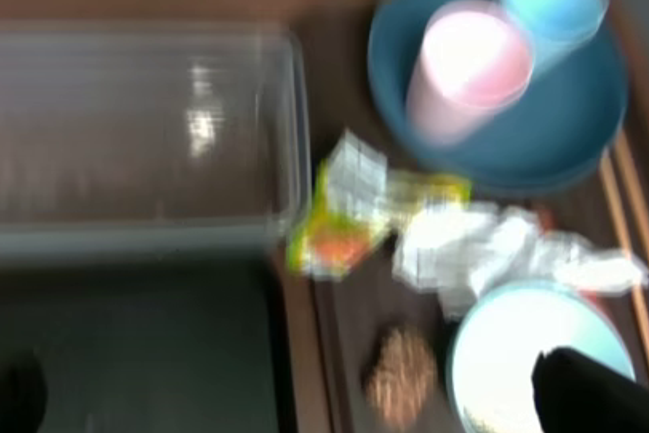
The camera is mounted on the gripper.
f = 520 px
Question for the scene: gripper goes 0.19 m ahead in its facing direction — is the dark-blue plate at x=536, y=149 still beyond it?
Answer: yep
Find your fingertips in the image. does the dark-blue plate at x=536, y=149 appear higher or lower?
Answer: higher
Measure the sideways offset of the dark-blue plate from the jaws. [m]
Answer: right by 0.196
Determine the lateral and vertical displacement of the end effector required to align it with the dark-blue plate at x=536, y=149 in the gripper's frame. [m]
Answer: right by 0.196, down by 0.081
